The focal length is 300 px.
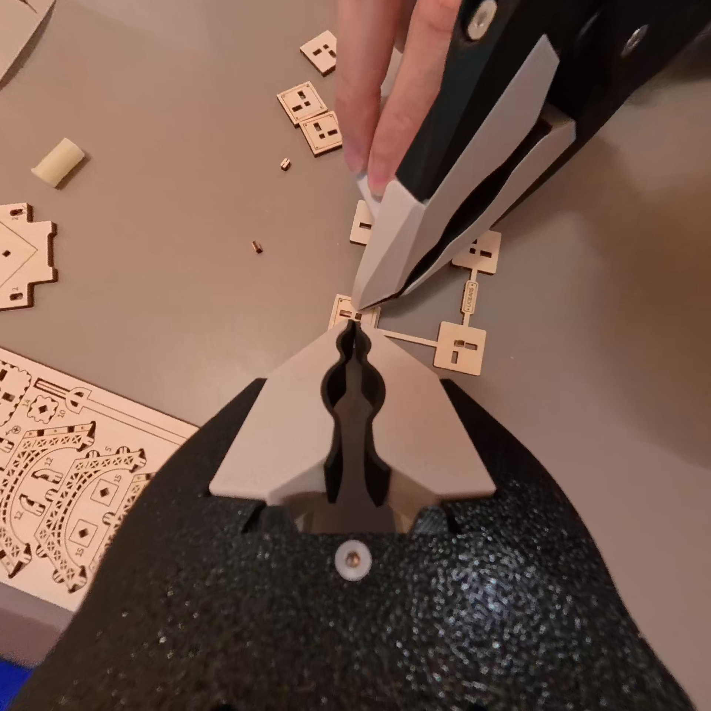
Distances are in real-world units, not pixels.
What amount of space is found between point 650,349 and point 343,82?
0.20m

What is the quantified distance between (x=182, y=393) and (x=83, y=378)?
4.9 centimetres

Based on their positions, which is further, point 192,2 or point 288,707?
point 192,2

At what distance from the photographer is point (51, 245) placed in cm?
15.8

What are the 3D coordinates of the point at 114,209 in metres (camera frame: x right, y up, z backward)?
(-0.133, 0.080, -0.164)

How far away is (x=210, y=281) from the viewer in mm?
161

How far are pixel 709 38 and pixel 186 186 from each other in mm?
360

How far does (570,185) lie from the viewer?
0.597 ft

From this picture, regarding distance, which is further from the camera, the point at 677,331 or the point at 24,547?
the point at 677,331

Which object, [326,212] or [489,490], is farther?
[326,212]

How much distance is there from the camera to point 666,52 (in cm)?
8.9

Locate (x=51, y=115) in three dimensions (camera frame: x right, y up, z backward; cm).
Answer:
(-17.3, 13.6, -17.0)

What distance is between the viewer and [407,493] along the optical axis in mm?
68

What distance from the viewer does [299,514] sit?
7.1cm

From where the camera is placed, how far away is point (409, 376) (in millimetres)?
99

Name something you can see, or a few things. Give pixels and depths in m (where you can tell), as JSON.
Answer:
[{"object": "laser-cut sheet", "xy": [57, 481], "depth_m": 0.140}, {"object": "notched plate", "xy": [19, 256], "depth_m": 0.154}, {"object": "tiny dark peg", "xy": [358, 316]}, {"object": "cream cylinder", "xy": [57, 161], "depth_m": 0.158}]

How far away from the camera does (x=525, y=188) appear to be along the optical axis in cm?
11.9

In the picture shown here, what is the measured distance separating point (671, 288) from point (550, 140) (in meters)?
0.14
